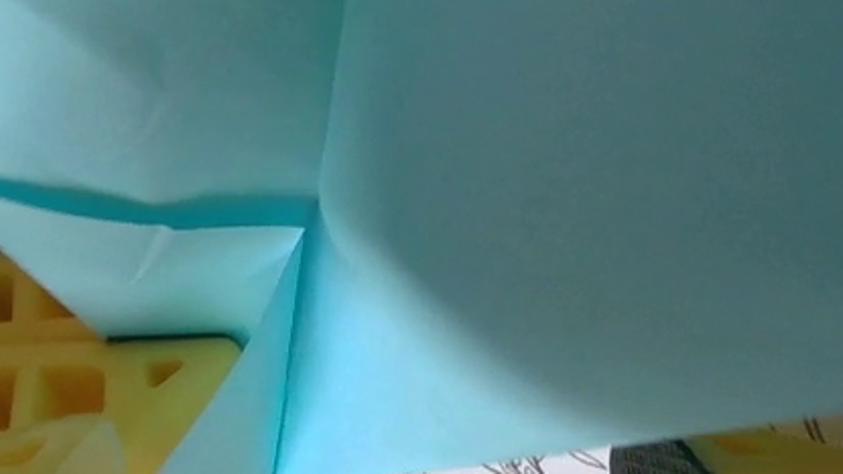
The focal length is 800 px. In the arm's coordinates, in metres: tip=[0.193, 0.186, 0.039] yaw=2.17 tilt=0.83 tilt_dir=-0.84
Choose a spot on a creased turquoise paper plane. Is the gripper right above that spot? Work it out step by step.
Creased turquoise paper plane: at (496, 39)
Spot straight below the gripper: (526, 322)
Error right in the image ≈ 0.000 m
Error up in the image ≈ 0.046 m
Image right, in the arm's axes = (cos(yaw), sin(yaw)) = (cos(2.17), sin(2.17)) = (-0.564, 0.826)
Image up, in the arm's axes = (-sin(yaw), cos(yaw)) = (-0.826, -0.564)
Move = error right · image right + error up · image up = 0.000 · (-0.564, 0.826) + 0.046 · (-0.826, -0.564) = (-0.038, -0.026) m
New position = tip + move = (0.193, 0.186) + (-0.038, -0.026) = (0.155, 0.160) m
Distance to move = √((-0.038)² + (-0.026)²) = 0.046 m
Lined up (within 0.02 m)? 0.046 ≥ 0.02, so no
